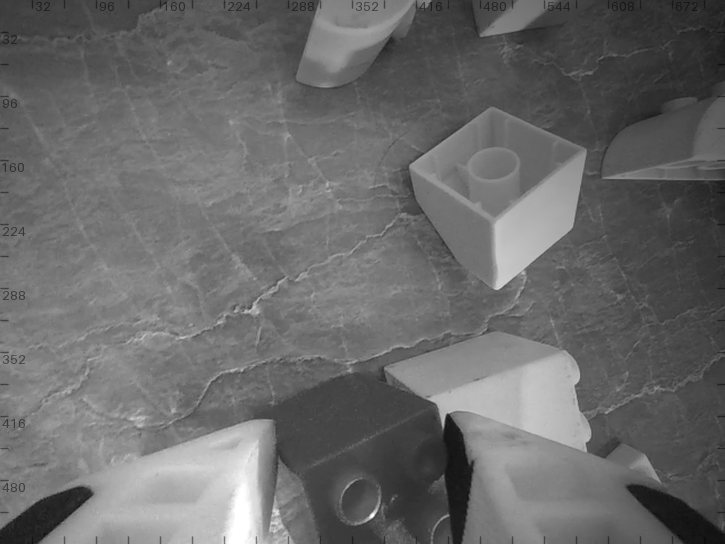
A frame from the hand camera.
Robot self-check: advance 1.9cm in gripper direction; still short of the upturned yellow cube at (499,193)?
yes
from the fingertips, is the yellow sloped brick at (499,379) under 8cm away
yes
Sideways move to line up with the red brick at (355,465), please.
That's 0.1cm to the left.
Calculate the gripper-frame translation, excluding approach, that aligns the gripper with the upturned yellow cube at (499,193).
The offset is 3.4cm to the right and 4.1cm up.
